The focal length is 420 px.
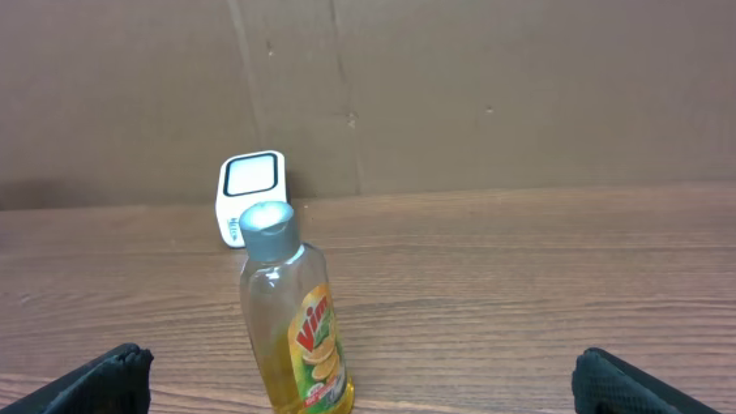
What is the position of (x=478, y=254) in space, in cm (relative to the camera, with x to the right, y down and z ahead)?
(12.1, 5.2, 46.4)

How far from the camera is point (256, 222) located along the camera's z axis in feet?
0.753

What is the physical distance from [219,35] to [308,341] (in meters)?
0.507

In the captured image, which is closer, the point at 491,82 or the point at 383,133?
the point at 491,82

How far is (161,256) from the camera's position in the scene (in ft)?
1.835

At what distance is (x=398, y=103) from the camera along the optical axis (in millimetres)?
588

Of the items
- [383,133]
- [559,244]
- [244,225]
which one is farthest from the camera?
[383,133]

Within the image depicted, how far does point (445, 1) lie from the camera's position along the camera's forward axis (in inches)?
20.46

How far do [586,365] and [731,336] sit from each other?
1.073 ft

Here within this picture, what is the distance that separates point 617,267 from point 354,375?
0.276 meters

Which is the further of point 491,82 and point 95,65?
point 95,65

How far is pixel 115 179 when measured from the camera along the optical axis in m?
0.763

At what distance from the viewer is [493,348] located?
0.338 meters

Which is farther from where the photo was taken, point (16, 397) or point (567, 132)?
point (567, 132)

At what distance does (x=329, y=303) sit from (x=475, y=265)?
0.227m

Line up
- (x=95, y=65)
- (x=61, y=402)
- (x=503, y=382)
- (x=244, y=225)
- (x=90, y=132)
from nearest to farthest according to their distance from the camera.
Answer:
1. (x=61, y=402)
2. (x=244, y=225)
3. (x=503, y=382)
4. (x=95, y=65)
5. (x=90, y=132)

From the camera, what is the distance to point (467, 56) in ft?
1.778

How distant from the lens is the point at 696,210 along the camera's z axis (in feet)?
1.577

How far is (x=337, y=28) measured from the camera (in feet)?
1.844

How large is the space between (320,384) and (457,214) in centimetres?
34.2

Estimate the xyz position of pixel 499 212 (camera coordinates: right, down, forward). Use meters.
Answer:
(0.169, 0.007, 0.544)

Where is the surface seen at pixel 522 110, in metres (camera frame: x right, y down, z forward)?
(0.204, -0.127, 0.556)

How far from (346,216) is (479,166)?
0.202 m
